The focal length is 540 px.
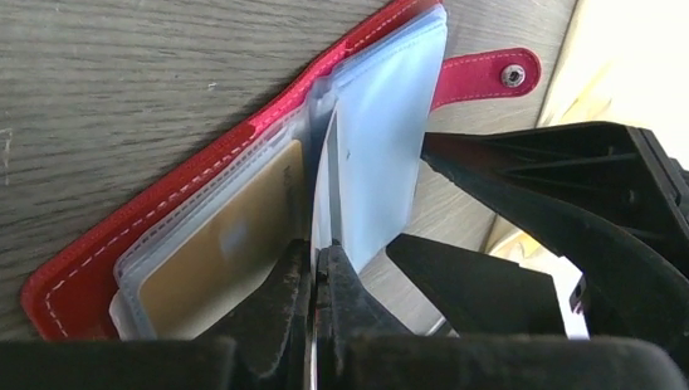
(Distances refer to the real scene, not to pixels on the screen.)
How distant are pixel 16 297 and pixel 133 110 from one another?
38 millimetres

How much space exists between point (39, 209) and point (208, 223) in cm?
3.8

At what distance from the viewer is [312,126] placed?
0.15 m

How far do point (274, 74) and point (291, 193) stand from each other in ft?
0.11

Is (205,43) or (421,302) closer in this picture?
(205,43)

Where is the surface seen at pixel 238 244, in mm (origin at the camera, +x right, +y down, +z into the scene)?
(-26, 12, 131)

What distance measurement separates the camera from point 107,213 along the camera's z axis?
99mm

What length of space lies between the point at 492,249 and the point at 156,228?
17.45 inches

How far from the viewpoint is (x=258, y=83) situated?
125 millimetres

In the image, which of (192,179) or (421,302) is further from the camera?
(421,302)

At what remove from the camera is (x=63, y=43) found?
7.9 cm

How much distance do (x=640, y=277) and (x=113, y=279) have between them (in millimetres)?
139

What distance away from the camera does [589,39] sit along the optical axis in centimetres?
48.0

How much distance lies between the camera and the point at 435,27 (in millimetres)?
179

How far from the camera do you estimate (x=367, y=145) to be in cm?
17.5

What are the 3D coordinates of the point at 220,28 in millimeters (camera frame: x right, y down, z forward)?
(-25, -33, 107)

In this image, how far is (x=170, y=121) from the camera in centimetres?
10.5

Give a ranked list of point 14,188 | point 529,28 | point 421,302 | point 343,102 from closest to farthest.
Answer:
1. point 14,188
2. point 343,102
3. point 529,28
4. point 421,302

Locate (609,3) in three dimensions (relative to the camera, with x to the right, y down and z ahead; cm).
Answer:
(22.3, -16.2, 46.4)

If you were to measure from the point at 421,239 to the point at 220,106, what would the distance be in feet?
0.50

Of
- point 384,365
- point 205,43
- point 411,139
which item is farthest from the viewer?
point 411,139

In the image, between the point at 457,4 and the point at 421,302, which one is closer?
the point at 457,4

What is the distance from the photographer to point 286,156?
0.14 meters
